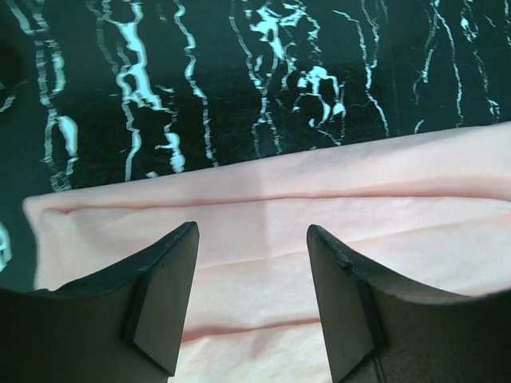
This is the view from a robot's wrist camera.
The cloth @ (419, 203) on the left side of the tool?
No.
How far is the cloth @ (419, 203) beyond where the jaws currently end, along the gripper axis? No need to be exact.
0.07 m.
